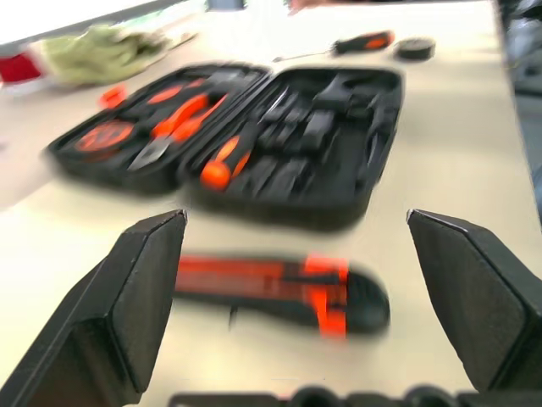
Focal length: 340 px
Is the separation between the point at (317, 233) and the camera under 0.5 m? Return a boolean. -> true
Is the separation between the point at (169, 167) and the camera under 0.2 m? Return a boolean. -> false
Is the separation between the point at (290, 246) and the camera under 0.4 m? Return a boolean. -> true
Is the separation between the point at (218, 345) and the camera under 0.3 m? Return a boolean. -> true
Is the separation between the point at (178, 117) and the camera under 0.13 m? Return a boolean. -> false
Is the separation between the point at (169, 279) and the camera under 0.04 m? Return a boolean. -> false
